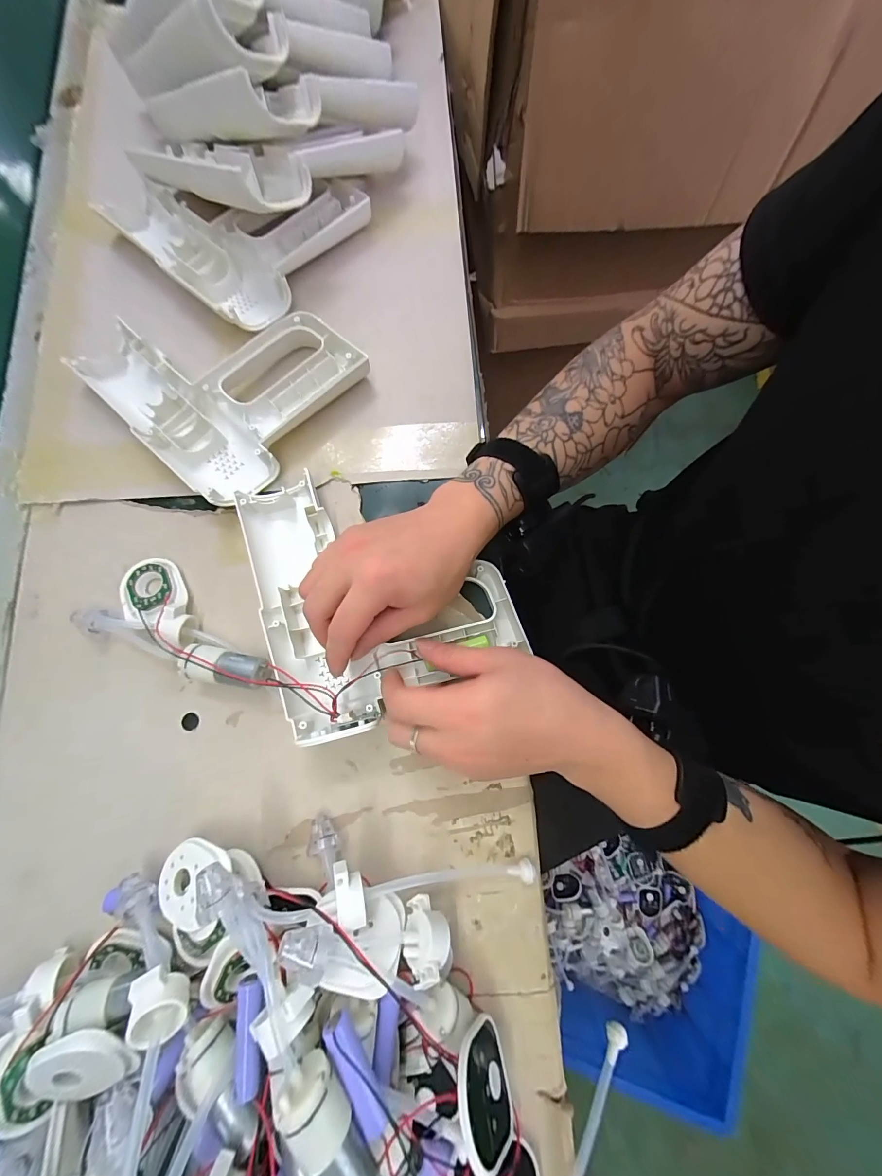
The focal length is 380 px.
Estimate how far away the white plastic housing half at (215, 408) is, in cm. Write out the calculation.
Edge pixels: (119, 323), (279, 472)
True size ≈ 19.6 cm
Size in pixels = √((279 − 119)² + (472 − 323)²) = 219 px
Distance from the camera = focal length × true size / size in pixels = 380 × 19.6 / 219 = 34.0 cm
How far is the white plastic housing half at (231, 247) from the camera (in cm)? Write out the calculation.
Edge pixels: (94, 209), (370, 209)
True size ≈ 27.2 cm
Size in pixels = 370 − 94 = 276 px
Distance from the camera = focal length × true size / size in pixels = 380 × 27.2 / 276 = 37.4 cm
